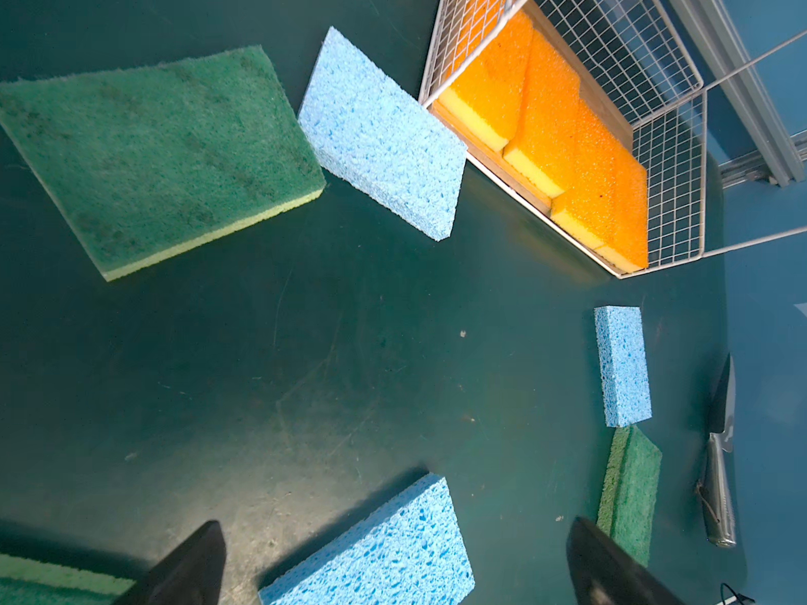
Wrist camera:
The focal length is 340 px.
**Where does the green sponge seen at 169,154 sit, left or right, with respect to the gripper?**
Left, I think.

**Where does the blue sponge seen at 380,141 sit, left or right, with respect to the gripper?**
Left, I think.

**Work out how far the green sponge seen at 169,154 is from the camera's viewpoint.**
The depth is 15.2 cm.

